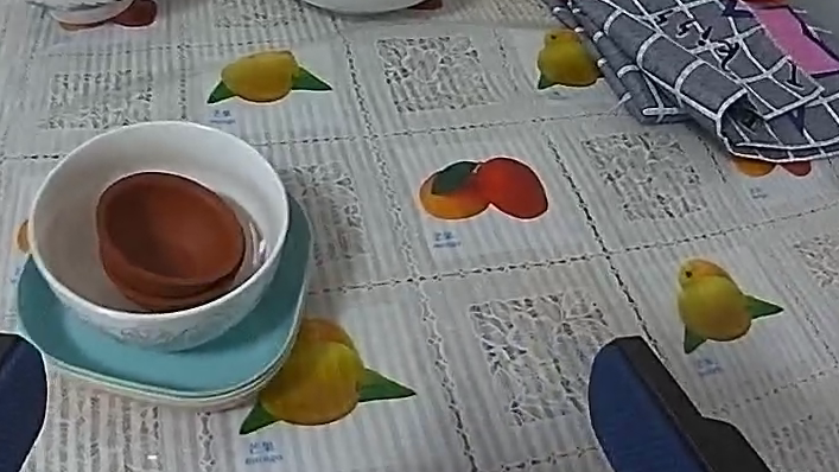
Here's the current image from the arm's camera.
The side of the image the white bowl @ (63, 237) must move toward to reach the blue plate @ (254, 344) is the right.
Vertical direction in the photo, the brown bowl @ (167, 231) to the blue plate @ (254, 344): down.
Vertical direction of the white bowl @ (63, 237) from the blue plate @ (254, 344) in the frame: up
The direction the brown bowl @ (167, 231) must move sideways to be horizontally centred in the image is right.
